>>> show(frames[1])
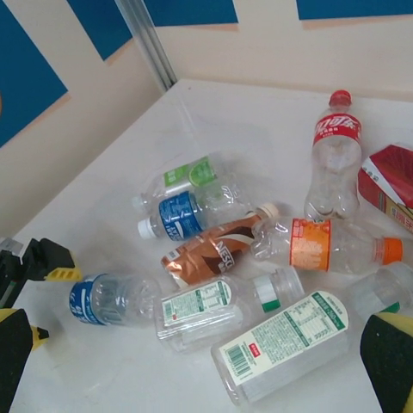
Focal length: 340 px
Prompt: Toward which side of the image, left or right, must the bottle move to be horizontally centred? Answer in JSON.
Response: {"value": "left"}

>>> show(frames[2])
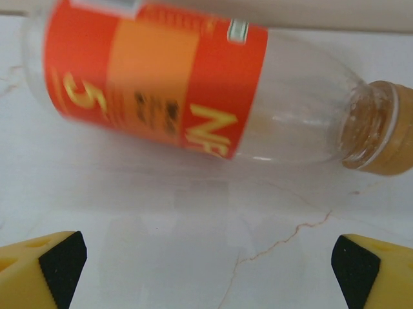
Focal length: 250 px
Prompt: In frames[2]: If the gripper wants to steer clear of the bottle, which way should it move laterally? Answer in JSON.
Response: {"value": "left"}

